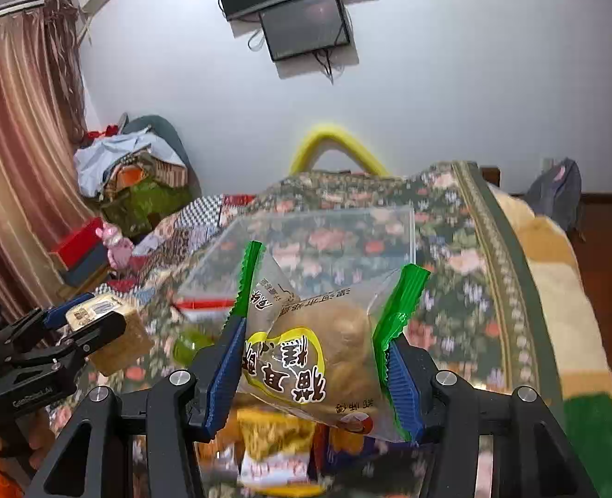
> Find the difference in distance from the camera, pixel column 230, row 111 versus pixel column 395, row 265. Roughly is fine.
around 108 cm
> Find the difference in distance from the camera, pixel column 154, row 146 versus pixel column 445, row 441. Roughly is fine.
around 135 cm
> Find the difference in distance from the camera, pixel column 329, row 116 versus pixel column 234, row 474. Roughly is fine.
around 119 cm
> How far is it from pixel column 445, row 441 over to pixel column 230, row 111? Roughly is fine.
around 167 cm
> What distance is pixel column 243, row 61 from the camera at? Roughly is fine.
around 125 cm
